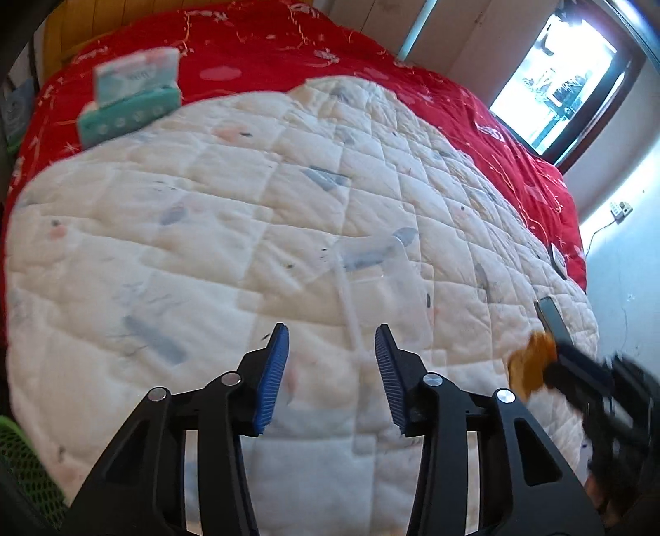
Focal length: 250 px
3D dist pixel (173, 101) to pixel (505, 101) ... 228.0 centimetres
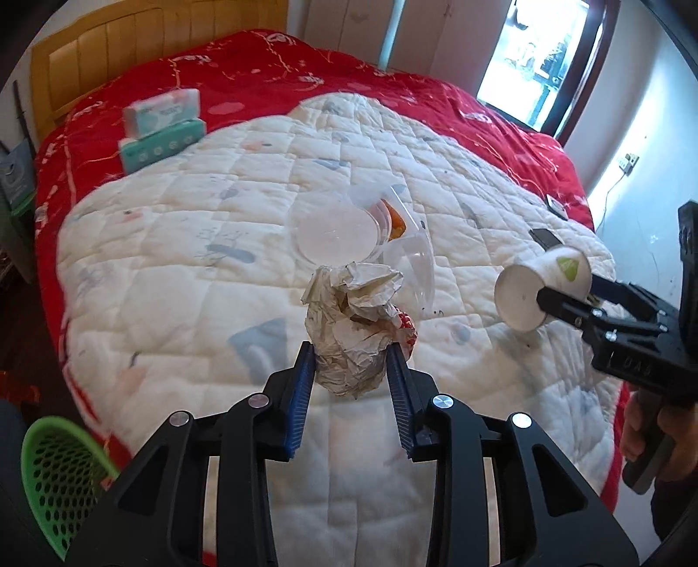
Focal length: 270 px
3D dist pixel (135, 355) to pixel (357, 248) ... 20.7 centimetres
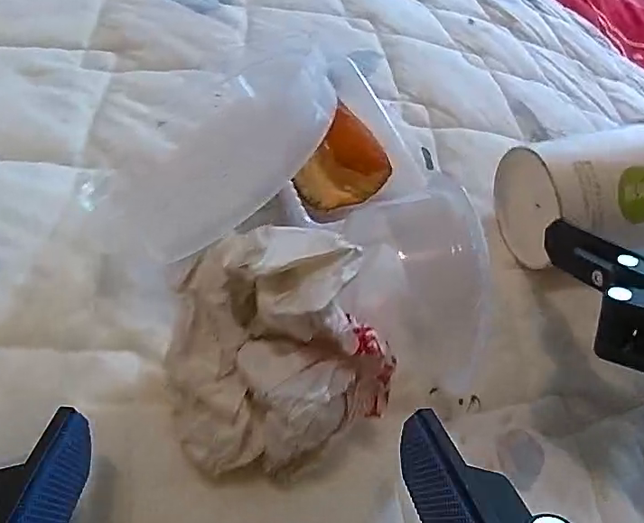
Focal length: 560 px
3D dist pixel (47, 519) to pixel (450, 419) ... 13.3 centimetres
